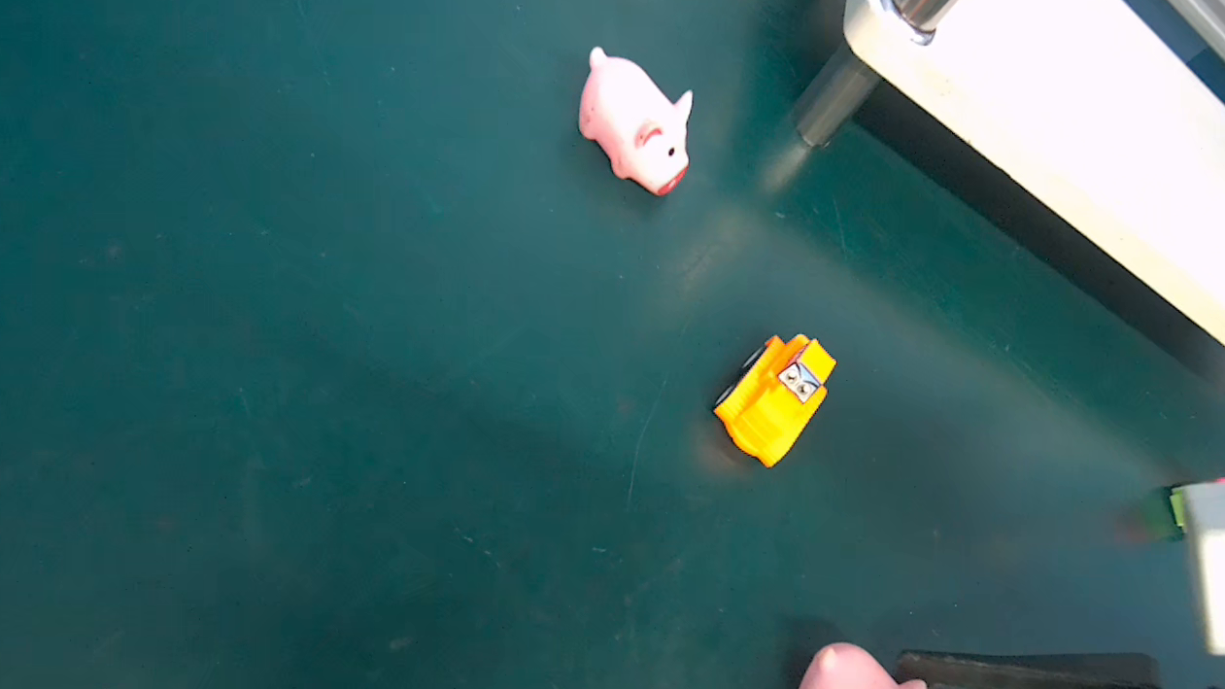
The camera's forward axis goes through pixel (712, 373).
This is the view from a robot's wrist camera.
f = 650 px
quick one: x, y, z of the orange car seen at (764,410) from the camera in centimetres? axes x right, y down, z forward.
(2.2, -1.0, 22.6)
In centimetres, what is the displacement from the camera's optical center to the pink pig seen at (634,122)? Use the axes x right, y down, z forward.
(-2.4, -10.7, 23.4)
